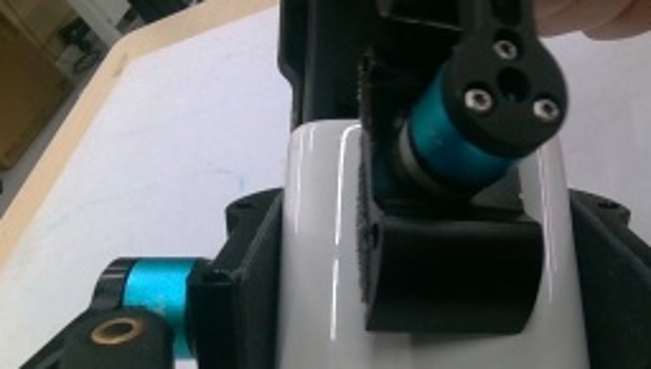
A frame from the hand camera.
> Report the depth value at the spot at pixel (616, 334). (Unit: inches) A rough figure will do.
approx. 3in
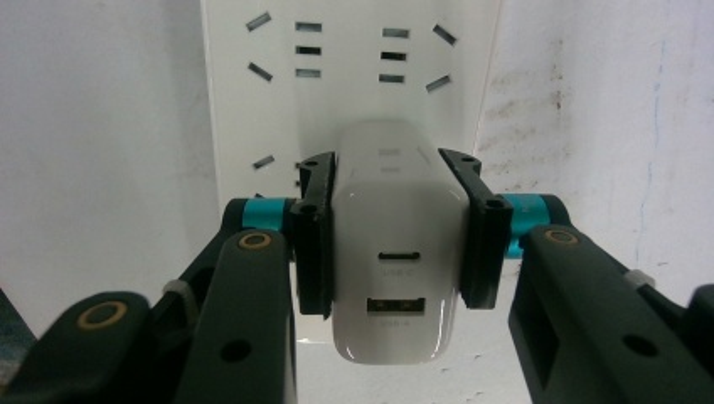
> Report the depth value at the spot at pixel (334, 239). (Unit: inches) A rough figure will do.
approx. 3in
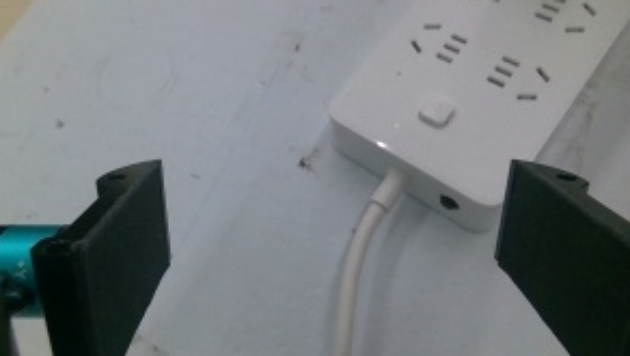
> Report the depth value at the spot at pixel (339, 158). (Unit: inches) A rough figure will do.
approx. 9in
